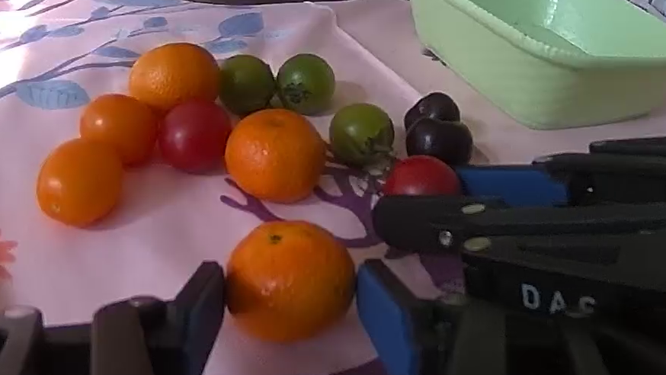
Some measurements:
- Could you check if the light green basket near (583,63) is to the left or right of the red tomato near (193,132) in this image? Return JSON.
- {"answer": "right"}
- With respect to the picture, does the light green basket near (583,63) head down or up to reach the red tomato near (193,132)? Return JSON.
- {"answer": "down"}
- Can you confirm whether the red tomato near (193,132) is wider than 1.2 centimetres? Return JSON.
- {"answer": true}
